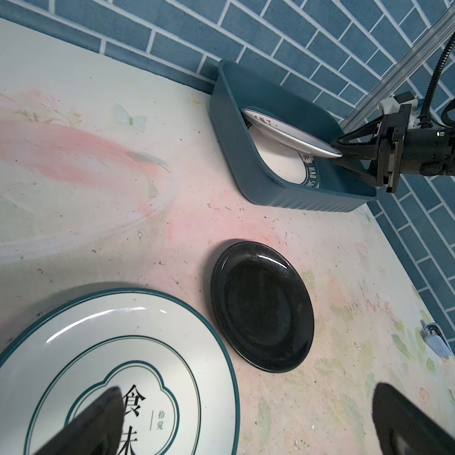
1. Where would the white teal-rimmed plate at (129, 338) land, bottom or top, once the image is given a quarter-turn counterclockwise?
bottom
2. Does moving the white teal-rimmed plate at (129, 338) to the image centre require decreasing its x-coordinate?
no
